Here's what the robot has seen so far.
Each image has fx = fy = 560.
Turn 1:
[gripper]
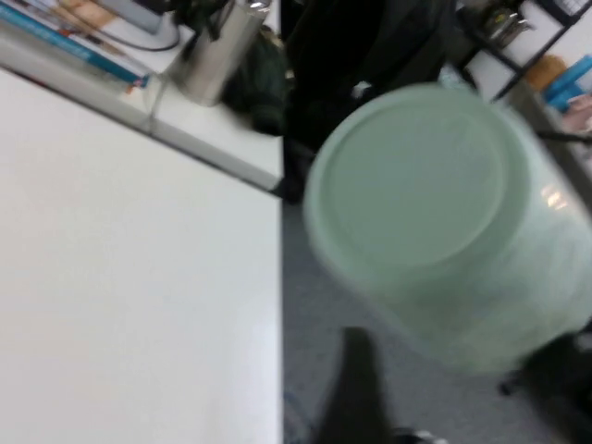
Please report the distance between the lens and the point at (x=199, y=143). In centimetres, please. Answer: 80.5 cm.
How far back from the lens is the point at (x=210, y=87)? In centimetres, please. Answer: 85.8 cm.
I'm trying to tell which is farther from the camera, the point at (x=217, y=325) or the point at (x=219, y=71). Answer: The point at (x=219, y=71).
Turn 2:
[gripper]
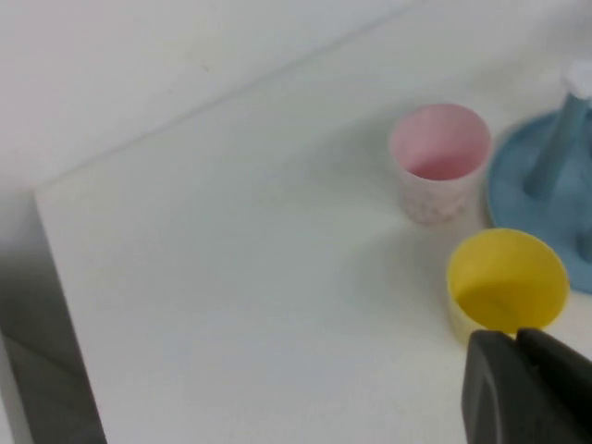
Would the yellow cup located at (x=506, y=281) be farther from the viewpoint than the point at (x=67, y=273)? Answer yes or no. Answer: No.
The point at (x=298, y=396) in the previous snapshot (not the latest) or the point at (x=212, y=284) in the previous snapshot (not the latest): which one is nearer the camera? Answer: The point at (x=212, y=284) in the previous snapshot (not the latest).
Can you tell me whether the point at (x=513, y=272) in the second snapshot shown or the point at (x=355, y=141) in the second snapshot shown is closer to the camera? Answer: The point at (x=513, y=272) in the second snapshot shown.
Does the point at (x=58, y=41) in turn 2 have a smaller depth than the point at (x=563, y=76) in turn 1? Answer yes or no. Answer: Yes.
